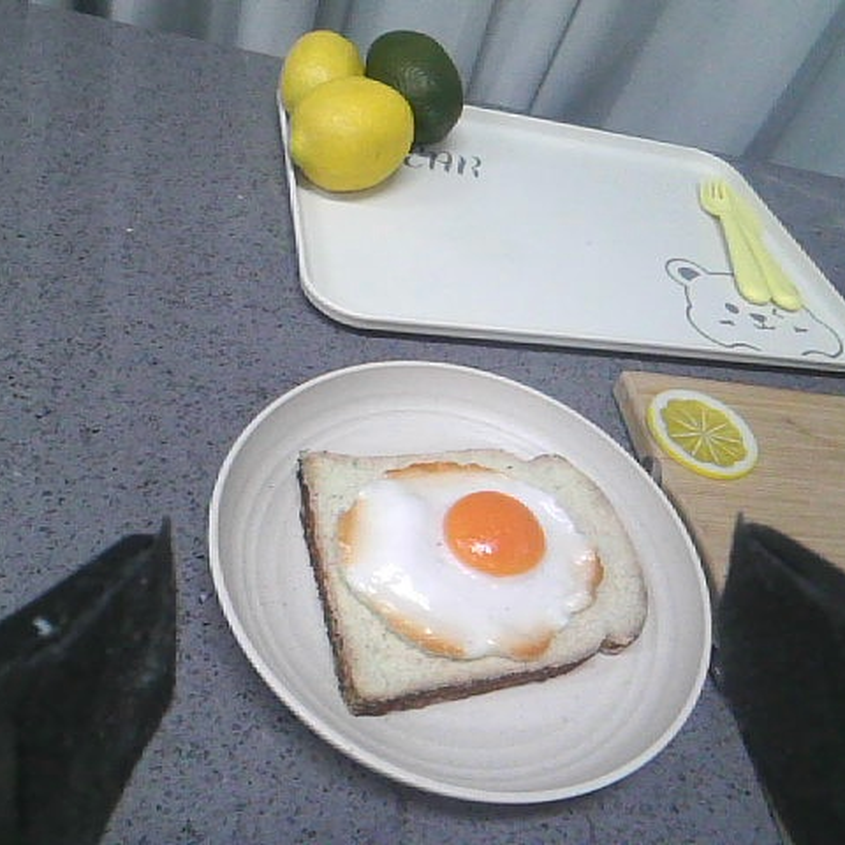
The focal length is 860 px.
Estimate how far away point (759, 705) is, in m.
0.095
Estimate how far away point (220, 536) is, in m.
0.308
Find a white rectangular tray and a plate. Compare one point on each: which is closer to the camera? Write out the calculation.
White rectangular tray: pixel (527, 229), depth ≈ 57.9 cm
Plate: pixel (551, 740), depth ≈ 30.8 cm
Comparison: 30.8 < 57.9
Closer: plate
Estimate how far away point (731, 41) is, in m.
0.750
